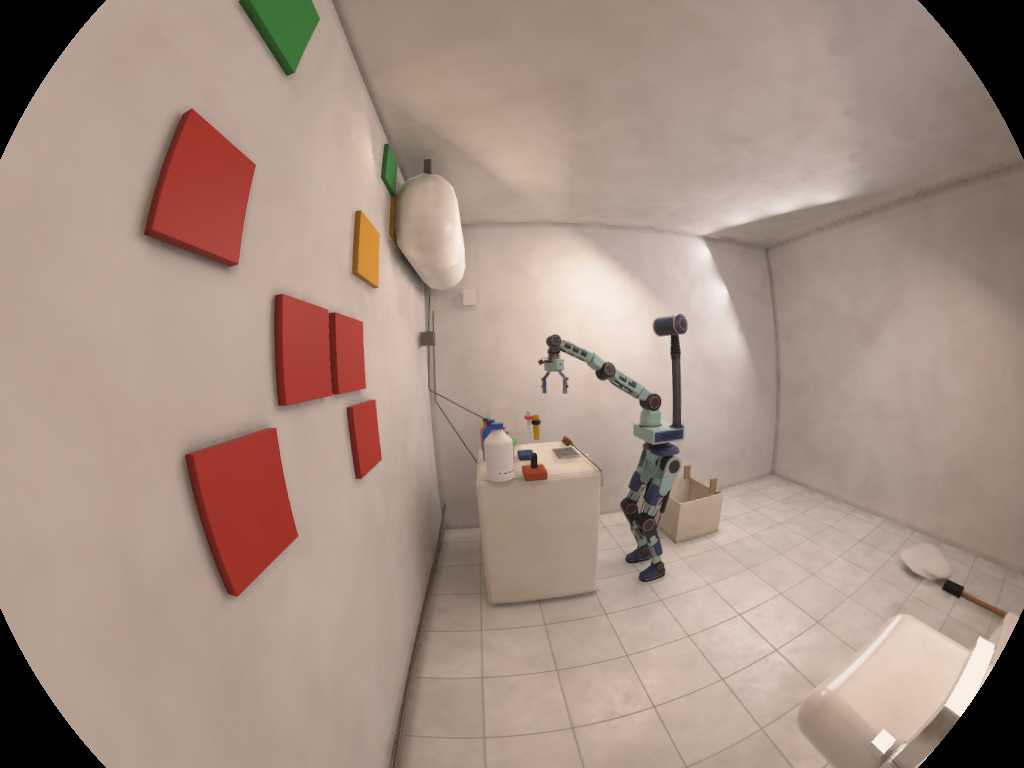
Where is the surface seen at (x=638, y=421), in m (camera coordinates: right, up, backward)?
(1.154, -0.342, -2.914)

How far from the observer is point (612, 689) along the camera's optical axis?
1022mm

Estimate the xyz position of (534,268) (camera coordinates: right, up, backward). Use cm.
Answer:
(19.2, 98.7, -276.0)

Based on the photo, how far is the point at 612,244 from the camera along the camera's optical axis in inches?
110.39

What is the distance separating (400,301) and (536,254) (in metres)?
1.40

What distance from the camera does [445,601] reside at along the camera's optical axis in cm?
179.3

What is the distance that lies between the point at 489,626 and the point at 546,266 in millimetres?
2702

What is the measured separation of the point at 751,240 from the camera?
9.156 ft

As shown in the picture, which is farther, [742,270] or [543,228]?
[742,270]

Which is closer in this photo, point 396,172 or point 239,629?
point 239,629

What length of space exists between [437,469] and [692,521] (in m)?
2.15

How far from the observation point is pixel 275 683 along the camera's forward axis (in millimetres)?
353

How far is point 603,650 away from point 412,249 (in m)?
2.32

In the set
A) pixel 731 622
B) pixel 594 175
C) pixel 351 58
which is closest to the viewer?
pixel 351 58

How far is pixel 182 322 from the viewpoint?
33.5 cm

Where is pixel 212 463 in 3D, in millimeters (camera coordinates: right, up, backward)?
(-470, -125, -370)

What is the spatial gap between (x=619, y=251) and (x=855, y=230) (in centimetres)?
242.4

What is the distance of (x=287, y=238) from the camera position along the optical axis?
0.64 m

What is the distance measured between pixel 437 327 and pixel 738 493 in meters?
3.42

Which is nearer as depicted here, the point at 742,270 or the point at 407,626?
the point at 407,626

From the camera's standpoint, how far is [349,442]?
3.373ft

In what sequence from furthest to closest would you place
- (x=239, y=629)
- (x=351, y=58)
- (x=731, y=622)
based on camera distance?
(x=731, y=622) > (x=351, y=58) > (x=239, y=629)

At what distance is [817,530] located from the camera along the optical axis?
5.827 feet
